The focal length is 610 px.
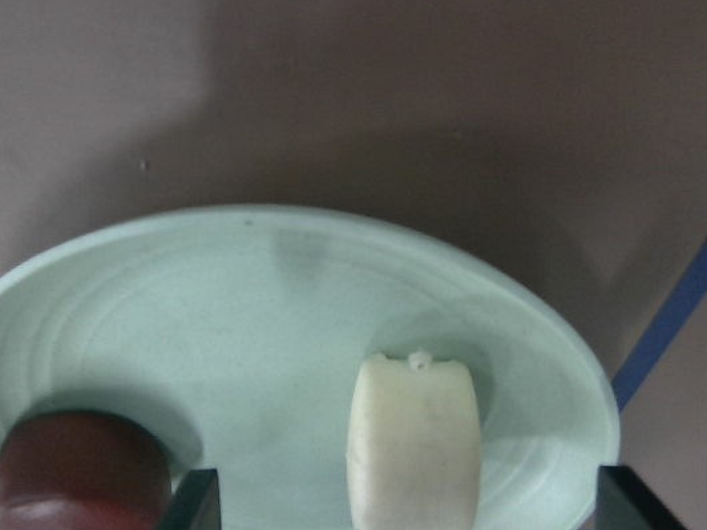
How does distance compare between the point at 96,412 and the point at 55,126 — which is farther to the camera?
the point at 96,412

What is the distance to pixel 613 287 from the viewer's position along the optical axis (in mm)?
171

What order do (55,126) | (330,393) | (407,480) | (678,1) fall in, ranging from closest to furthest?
(678,1) < (55,126) < (407,480) < (330,393)

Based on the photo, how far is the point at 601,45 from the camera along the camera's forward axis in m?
0.13

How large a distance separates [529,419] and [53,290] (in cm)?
14.6

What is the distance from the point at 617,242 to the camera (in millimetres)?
160

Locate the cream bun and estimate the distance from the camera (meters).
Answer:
(415, 448), 0.165 meters

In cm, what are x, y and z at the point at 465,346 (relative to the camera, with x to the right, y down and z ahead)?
(3.3, 2.4, 18.3)

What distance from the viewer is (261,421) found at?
0.21 meters

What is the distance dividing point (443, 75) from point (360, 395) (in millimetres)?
91

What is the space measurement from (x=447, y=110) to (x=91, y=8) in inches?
3.07

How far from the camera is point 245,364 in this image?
0.19 metres

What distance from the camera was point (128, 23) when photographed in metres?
0.13

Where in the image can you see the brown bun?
(77, 485)

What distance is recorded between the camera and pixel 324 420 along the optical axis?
0.676 feet

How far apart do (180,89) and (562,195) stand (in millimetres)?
94

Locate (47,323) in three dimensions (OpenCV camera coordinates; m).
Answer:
(-0.086, 0.016, 0.174)

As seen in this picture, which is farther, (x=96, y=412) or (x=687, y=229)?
(x=96, y=412)

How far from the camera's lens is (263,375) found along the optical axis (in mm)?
192
